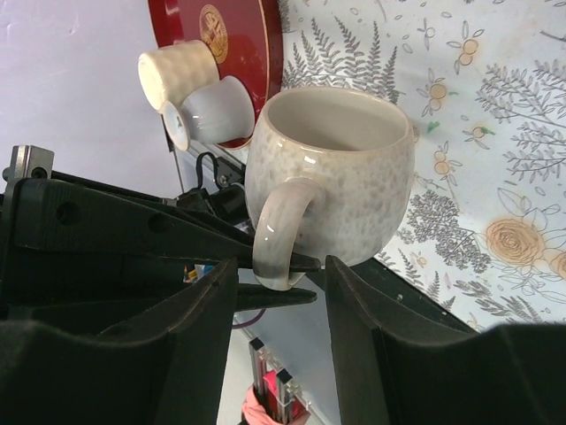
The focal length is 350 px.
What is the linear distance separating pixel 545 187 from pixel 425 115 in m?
0.098

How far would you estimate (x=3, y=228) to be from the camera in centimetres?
10.9

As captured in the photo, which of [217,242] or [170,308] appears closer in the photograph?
[170,308]

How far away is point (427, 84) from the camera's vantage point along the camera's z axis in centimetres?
26.5

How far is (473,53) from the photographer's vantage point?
9.11 inches

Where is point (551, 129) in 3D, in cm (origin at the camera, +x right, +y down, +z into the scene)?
(16.8, -5.4, 21.5)

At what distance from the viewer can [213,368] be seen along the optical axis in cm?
10.2

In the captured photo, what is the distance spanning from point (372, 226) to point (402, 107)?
16.4 centimetres

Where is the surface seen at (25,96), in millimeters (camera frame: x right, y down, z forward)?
(-423, -197, 562)

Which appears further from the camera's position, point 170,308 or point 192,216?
point 192,216

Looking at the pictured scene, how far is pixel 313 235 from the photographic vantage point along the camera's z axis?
0.167 metres

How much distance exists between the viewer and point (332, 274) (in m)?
0.125

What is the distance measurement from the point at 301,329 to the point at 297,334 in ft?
0.090

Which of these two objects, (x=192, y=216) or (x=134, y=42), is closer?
(x=192, y=216)

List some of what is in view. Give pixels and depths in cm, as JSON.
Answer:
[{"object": "speckled grey-beige mug", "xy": [336, 177], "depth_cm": 15.5}]

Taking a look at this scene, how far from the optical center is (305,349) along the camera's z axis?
67.1 cm

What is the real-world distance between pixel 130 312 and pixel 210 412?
5.3 cm

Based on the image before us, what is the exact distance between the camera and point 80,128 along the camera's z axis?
64.0 cm
